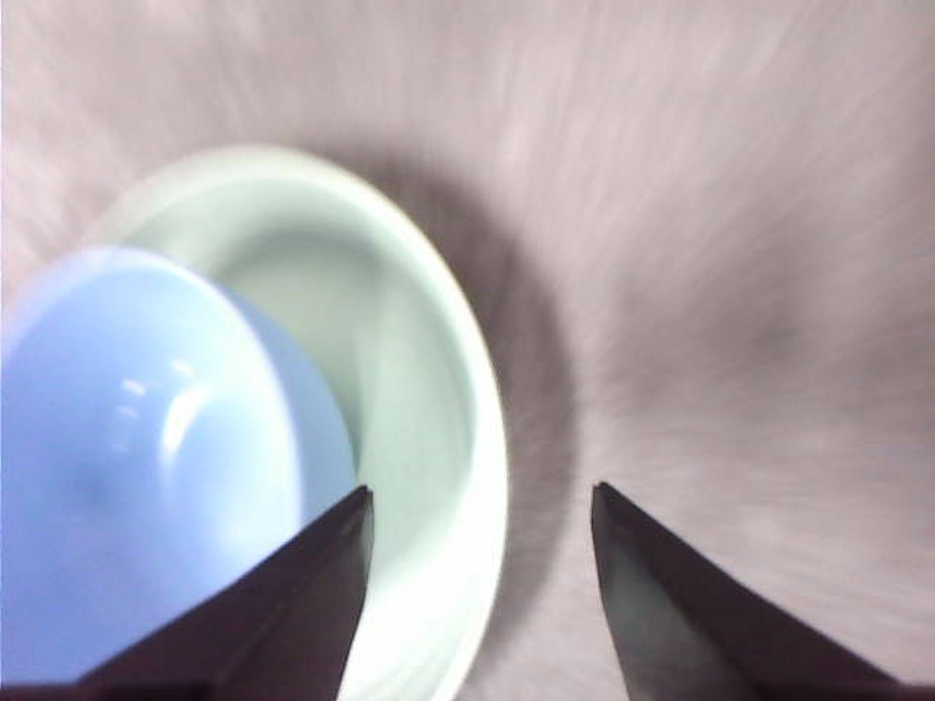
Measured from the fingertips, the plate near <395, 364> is 3.6 inches away.
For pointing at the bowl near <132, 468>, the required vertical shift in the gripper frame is down.
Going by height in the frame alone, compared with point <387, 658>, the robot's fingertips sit higher.
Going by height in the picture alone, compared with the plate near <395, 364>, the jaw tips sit lower.
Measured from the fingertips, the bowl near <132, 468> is 6.6 inches away.
